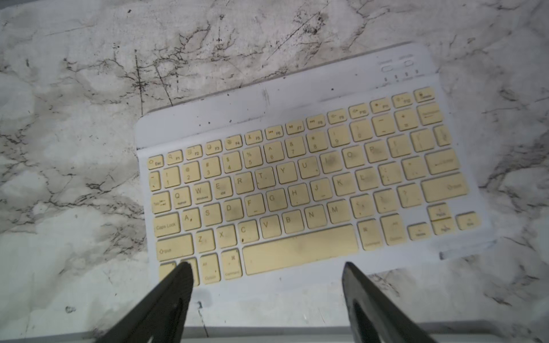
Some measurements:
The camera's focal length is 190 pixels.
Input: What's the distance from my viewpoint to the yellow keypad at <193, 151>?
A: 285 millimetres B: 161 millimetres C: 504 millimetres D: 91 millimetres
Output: B
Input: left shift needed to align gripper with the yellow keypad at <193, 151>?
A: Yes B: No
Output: A
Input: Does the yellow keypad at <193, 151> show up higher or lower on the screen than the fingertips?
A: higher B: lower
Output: A
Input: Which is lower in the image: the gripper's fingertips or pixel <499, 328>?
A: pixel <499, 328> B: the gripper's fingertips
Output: A
